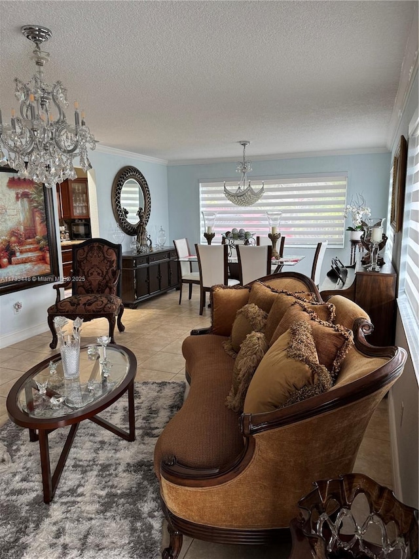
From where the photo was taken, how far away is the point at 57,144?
2537 mm

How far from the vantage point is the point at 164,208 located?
25.1 feet

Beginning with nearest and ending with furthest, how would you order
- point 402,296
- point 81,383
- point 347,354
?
point 347,354, point 81,383, point 402,296

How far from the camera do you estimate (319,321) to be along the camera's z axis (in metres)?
1.74

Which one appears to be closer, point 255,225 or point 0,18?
point 0,18

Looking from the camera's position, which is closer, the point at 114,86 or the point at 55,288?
the point at 114,86

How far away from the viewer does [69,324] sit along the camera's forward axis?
5090 millimetres

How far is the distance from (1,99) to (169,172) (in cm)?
444

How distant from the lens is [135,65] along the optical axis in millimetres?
2576

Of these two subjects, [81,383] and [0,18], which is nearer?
[0,18]

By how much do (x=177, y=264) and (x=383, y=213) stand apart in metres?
3.55

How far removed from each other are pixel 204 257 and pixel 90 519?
3.79 m

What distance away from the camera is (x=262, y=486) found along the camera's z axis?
1.38 meters

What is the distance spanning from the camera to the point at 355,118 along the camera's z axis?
4.14m

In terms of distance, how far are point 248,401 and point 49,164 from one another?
6.73 ft

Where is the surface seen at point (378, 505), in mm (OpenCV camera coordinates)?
(493, 660, 1120)

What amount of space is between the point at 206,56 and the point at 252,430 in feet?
7.34

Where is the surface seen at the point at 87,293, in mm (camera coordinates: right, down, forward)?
(-1465, 173, 4598)

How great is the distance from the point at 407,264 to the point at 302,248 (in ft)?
13.5

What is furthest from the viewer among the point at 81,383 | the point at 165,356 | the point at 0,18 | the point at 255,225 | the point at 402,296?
the point at 255,225

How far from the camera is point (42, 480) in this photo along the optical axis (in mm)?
2025

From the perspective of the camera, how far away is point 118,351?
2.80 m

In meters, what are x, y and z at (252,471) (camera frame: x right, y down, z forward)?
(0.15, 0.67, 1.34)
